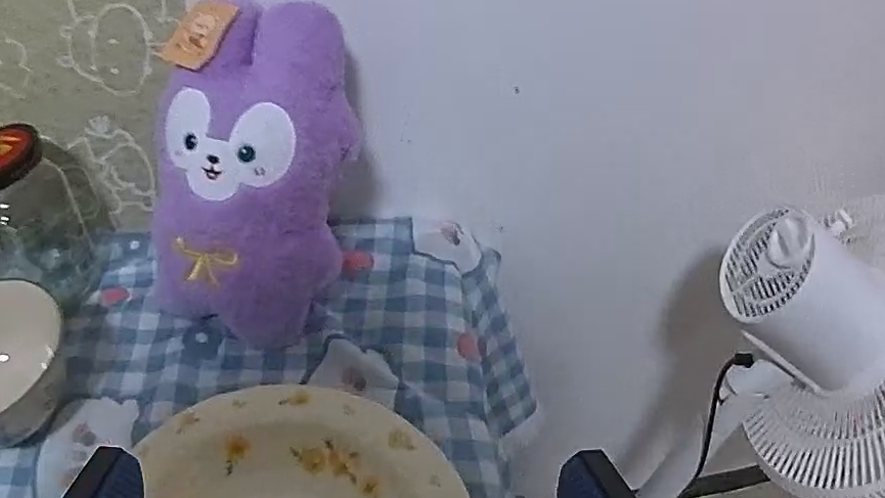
Prompt: If things can only be pushed rightward in the camera's view, which of the white floor fan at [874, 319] or the purple plush toy should be pushed to widen the gap between them?
Response: the white floor fan

Prompt: If my eyes are on the purple plush toy and I'm where the camera is, should I glance right or left to spot the white floor fan?
Response: right

